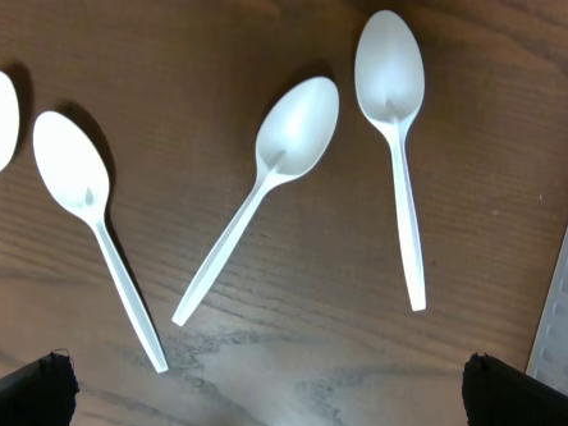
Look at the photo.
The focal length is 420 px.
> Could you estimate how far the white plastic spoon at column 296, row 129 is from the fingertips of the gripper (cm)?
16.3 cm
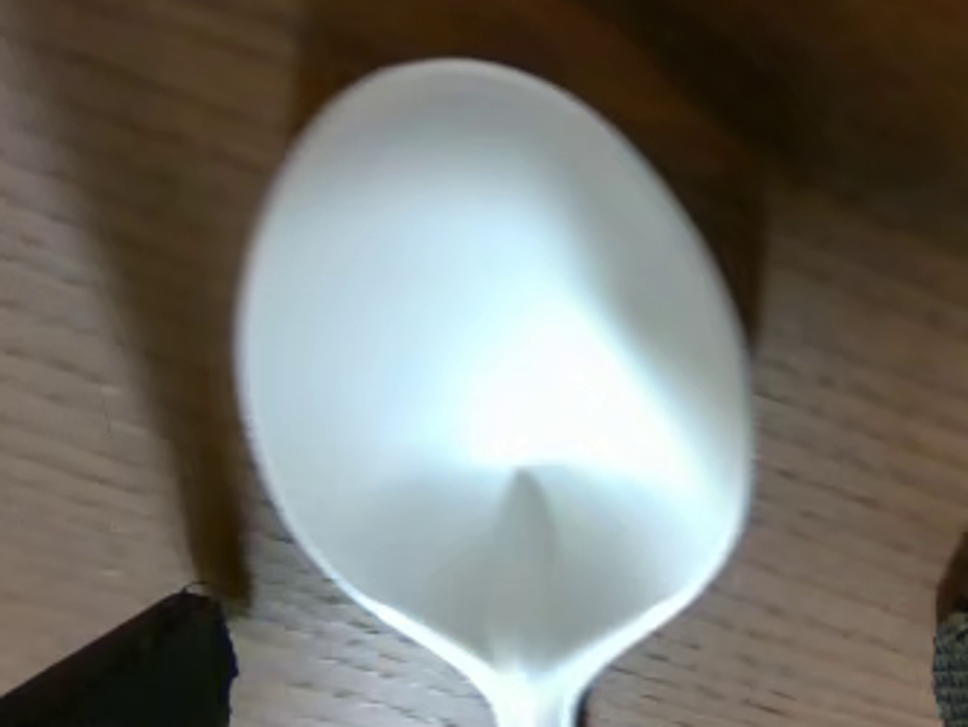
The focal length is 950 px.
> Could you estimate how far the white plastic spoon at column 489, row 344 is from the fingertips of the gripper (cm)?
4.0 cm
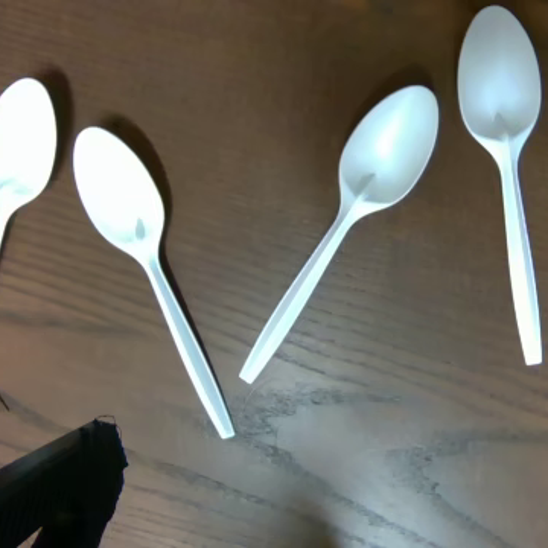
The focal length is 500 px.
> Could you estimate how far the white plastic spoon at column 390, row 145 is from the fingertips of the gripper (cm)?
16.4 cm
